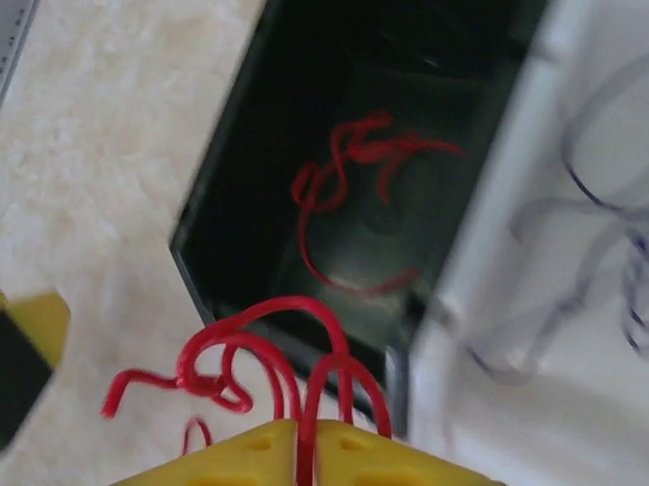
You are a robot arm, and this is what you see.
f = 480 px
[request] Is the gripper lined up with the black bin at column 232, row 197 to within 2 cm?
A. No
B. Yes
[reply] A
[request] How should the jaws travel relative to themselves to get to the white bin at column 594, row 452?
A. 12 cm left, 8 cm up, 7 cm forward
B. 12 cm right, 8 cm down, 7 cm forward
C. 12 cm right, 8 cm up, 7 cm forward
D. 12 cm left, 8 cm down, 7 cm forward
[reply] B
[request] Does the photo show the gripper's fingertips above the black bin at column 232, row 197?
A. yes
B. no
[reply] B
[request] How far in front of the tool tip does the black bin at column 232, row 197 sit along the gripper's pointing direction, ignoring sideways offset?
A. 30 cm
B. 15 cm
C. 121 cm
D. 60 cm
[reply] B
